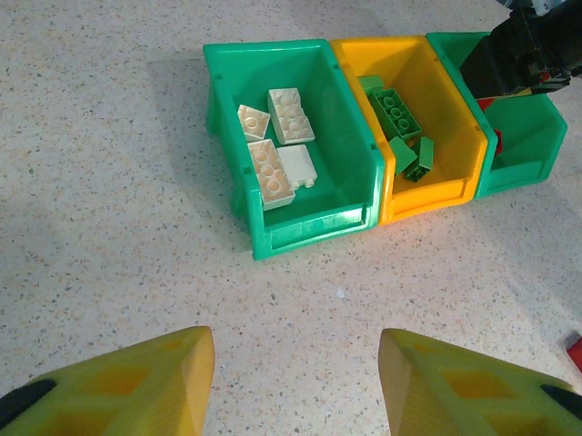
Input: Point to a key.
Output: I don't see a key.
